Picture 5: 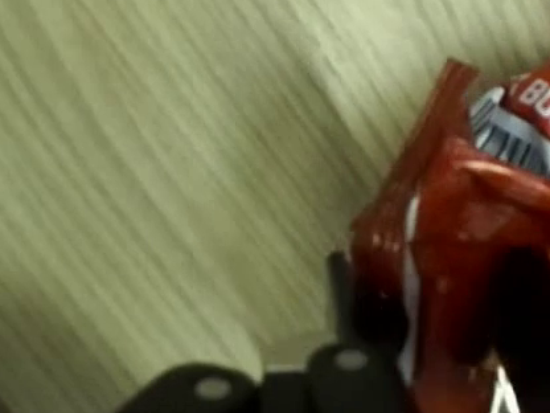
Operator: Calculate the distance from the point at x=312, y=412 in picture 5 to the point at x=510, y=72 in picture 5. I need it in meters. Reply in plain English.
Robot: The 3D distance between the point at x=312, y=412 in picture 5 and the point at x=510, y=72 in picture 5 comes to 0.106 metres.
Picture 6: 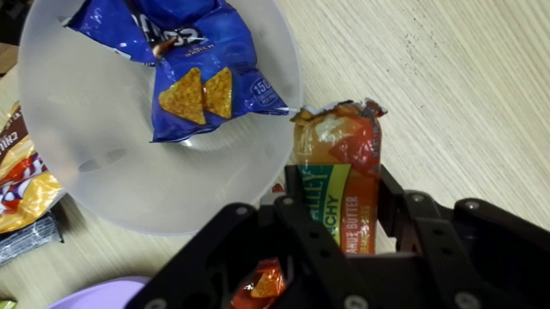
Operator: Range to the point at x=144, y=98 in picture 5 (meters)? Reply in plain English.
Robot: The depth of the point at x=144, y=98 in picture 5 is 0.188 metres.
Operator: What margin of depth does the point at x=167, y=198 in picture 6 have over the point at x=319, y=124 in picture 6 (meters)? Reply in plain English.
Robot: Compared with the point at x=319, y=124 in picture 6, the point at x=167, y=198 in picture 6 is farther from the lens by 0.103 metres.
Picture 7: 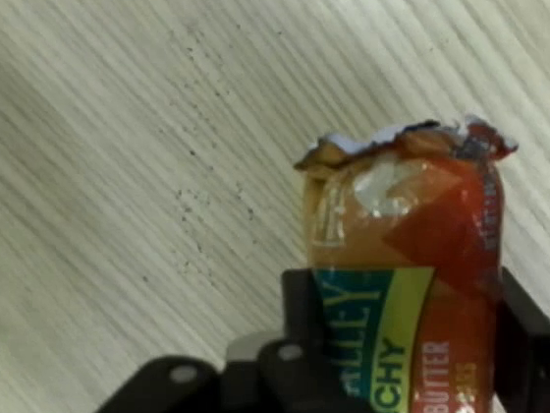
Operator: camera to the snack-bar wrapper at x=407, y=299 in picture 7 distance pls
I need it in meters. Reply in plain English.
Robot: The z-distance from the camera to the snack-bar wrapper at x=407, y=299 in picture 7 is 0.145 metres.
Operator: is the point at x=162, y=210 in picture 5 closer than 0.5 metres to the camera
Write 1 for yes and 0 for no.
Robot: 1
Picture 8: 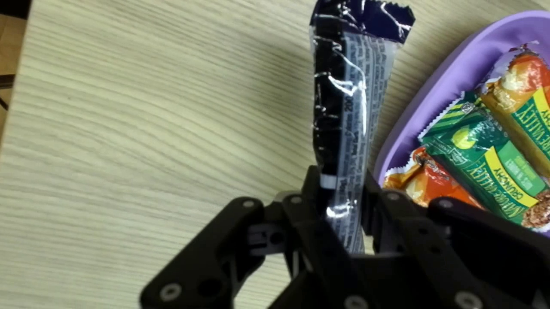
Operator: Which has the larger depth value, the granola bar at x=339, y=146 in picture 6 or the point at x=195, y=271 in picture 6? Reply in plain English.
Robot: In terms of distance to the camera, between the granola bar at x=339, y=146 in picture 6 and the point at x=195, y=271 in picture 6 the larger belongs to the granola bar at x=339, y=146 in picture 6.
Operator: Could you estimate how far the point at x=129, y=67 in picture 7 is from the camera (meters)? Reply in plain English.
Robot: Measured from the camera, the point at x=129, y=67 in picture 7 is 0.230 metres away.
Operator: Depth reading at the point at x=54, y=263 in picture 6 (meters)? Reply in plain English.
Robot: The depth of the point at x=54, y=263 in picture 6 is 0.341 metres.
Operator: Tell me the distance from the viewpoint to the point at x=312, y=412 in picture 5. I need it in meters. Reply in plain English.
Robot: The point at x=312, y=412 in picture 5 has a depth from the camera of 0.121 metres.
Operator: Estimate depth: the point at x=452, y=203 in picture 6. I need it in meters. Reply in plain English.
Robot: Looking through the camera, the point at x=452, y=203 in picture 6 is about 0.282 metres away.
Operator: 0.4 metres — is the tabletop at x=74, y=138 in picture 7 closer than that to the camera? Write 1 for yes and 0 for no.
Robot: 1
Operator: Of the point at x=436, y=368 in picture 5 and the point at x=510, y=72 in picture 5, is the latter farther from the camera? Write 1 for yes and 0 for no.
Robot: 1
